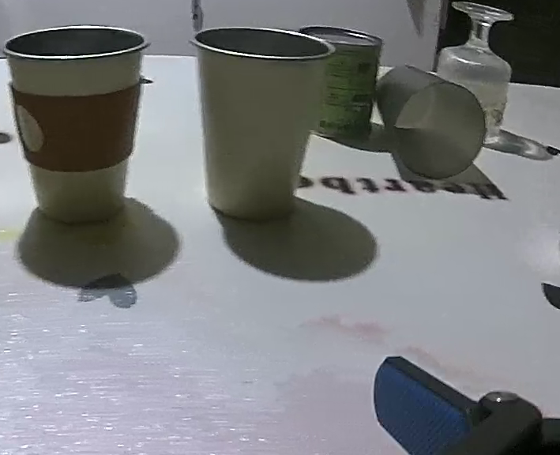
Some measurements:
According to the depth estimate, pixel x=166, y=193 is 15 in from the camera.
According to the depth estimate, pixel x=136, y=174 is 16 in from the camera.
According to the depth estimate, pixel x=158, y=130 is 19 in from the camera.
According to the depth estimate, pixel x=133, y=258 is 12 in from the camera.
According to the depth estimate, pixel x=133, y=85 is 12 in from the camera.
